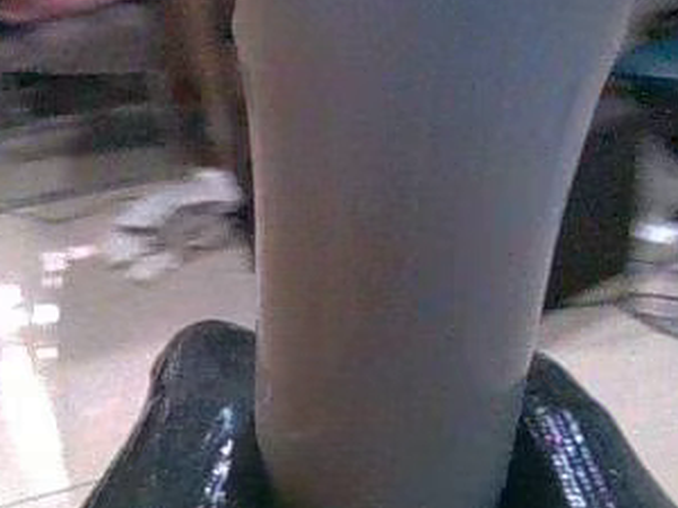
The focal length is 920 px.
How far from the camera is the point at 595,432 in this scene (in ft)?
0.243

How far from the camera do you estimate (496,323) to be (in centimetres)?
6.1

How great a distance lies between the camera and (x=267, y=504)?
0.225 ft

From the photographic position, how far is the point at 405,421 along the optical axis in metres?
0.062

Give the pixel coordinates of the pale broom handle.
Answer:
[421, 199]
